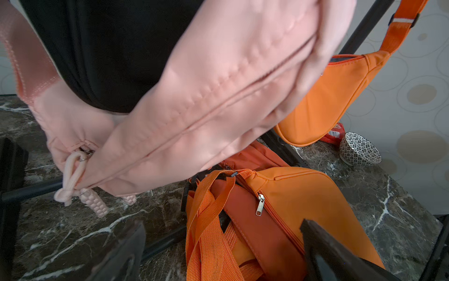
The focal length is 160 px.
Determine the lateral and vertical displacement of the end effector required to align it with the pink bag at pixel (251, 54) in the gripper frame.
Right 0.5 inches, up 3.5 inches
Determine the lateral and vertical displacement of the end effector required to align it with the strap at pixel (406, 16) in the gripper frame.
Right 10.6 inches, up 5.4 inches
In the approach direction, what's the distance between the fingertips and the pink bag?
0.4 inches
